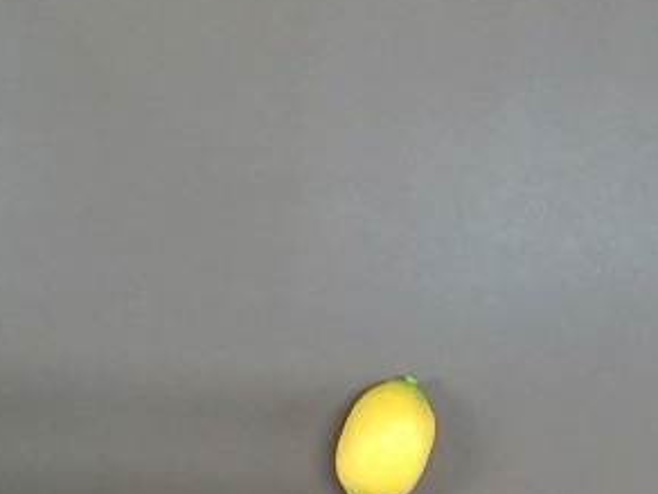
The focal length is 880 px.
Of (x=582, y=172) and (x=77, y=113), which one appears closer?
(x=582, y=172)

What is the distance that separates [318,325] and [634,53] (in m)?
0.297

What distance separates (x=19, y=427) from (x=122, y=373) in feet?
0.282

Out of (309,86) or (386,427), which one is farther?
(309,86)

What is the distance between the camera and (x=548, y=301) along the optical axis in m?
0.614

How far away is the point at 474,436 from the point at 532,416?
4.5 centimetres

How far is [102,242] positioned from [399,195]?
0.216 meters

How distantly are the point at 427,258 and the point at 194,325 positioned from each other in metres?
0.174

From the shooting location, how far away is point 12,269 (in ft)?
2.148

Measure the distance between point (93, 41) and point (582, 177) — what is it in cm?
36.1

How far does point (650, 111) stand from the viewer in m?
0.612

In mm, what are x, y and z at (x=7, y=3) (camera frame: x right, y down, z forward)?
(-225, -171, 663)

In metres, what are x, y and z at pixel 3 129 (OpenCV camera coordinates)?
(-0.230, -0.082, 0.660)

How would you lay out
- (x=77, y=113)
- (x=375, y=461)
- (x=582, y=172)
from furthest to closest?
(x=77, y=113) > (x=582, y=172) > (x=375, y=461)

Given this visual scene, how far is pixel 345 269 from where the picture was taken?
0.630 metres

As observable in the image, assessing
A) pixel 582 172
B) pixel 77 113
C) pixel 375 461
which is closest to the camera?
pixel 375 461

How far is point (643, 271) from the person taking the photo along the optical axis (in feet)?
1.992

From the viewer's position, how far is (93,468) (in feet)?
2.107

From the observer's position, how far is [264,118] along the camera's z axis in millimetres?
641

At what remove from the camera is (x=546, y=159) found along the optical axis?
2.028ft

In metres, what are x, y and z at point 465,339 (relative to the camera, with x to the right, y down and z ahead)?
(0.099, 0.067, 0.619)

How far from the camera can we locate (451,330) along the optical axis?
620 mm

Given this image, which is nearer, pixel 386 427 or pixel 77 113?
pixel 386 427
